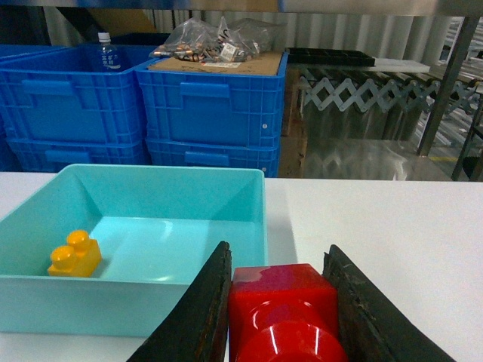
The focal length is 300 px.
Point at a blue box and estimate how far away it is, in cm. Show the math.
Position in the image: (208, 108)
Edge pixels: (146, 110), (282, 100)
Span in pixels = sqrt((282 - 146)^2 + (110 - 100)^2) = 136 px
Real span ≈ 30.4 cm
Distance = focal length * real span / span in pixels = 300 * 30.4 / 136 = 67.1 cm
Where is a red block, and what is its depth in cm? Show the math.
Position in the image: (282, 305)
Edge pixels: (229, 312), (336, 312)
Span in pixels = 336 - 229 = 107 px
Real span ≈ 3.1 cm
Distance = focal length * real span / span in pixels = 300 * 3.1 / 107 = 8.7 cm
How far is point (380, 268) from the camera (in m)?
0.45
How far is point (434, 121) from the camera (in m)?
1.33
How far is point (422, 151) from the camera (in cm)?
141.3
